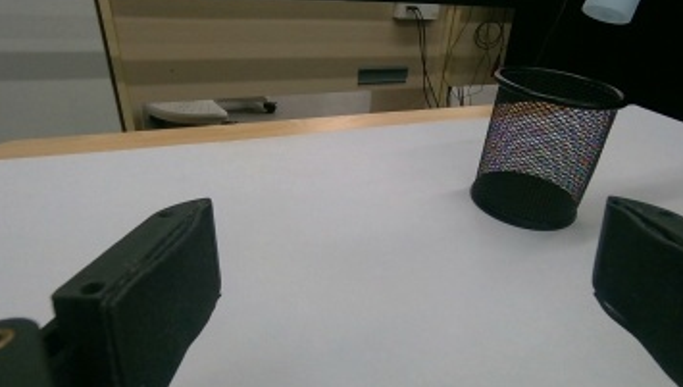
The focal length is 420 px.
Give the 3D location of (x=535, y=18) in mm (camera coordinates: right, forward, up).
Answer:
(599, 1249, 539)

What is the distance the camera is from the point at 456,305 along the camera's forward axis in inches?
8.99

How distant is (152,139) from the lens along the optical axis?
1.452 ft

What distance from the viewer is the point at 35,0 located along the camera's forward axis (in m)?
1.080

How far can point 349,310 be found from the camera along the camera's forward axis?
22.2 cm

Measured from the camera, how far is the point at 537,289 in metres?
0.243

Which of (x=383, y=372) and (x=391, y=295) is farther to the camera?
(x=391, y=295)

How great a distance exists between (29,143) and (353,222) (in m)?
0.340

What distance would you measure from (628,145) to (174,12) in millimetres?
1215

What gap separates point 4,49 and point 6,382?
138.9 cm

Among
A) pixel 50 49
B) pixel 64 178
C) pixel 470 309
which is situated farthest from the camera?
pixel 50 49

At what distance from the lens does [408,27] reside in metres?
1.508

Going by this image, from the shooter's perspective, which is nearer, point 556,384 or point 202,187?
point 556,384

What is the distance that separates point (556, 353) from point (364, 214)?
0.492 feet

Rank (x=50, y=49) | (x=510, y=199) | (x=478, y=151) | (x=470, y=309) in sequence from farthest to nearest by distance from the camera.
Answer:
(x=50, y=49)
(x=478, y=151)
(x=510, y=199)
(x=470, y=309)

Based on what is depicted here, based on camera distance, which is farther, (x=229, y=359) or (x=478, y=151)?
(x=478, y=151)

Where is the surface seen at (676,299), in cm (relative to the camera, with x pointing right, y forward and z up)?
(5.8, 7.0, -1.8)

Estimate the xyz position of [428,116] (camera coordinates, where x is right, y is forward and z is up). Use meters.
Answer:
(0.117, 0.559, 0.104)

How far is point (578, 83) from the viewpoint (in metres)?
0.305

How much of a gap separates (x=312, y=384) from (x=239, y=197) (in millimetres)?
167

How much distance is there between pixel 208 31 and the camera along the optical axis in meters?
1.293

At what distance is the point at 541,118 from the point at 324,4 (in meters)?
1.264

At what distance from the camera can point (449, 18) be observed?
5.037ft
